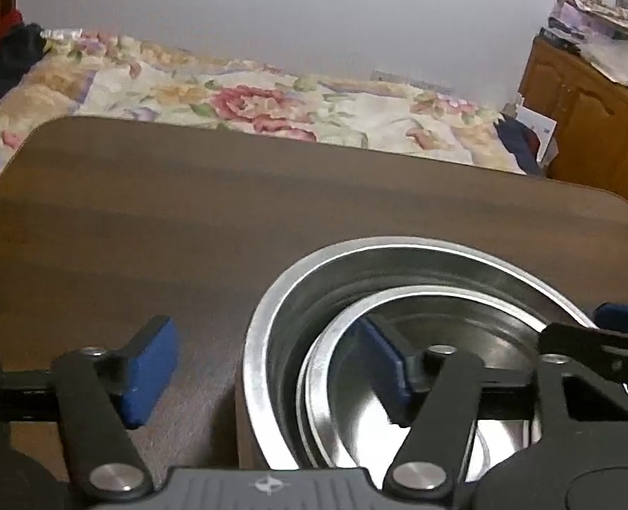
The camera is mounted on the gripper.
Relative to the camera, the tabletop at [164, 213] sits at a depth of 35.7 centimetres.
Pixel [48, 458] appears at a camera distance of 19.1 centimetres.
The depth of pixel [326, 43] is 215.8 centimetres.
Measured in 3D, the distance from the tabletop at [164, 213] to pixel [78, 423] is 29.9 centimetres.
